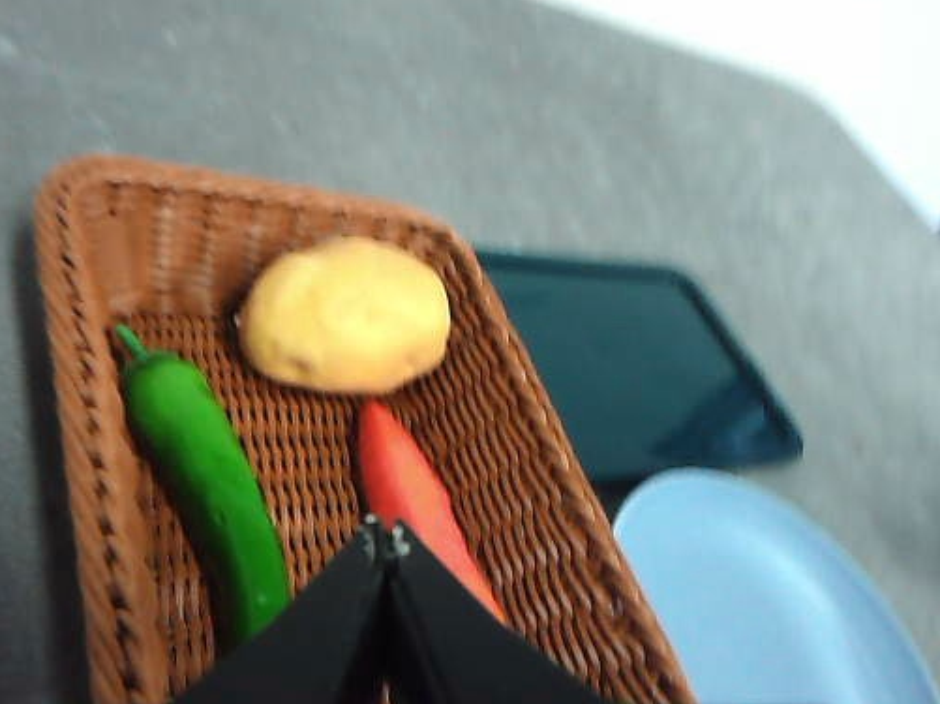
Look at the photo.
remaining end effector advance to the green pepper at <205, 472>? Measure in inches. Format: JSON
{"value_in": 6}
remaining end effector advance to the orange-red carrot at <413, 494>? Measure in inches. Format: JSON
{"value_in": 7}
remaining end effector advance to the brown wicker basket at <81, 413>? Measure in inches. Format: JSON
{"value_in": 5}
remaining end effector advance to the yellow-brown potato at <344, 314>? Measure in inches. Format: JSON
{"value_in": 8}
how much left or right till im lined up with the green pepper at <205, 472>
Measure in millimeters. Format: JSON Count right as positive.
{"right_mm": -61}
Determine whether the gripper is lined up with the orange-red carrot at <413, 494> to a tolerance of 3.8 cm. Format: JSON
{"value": false}
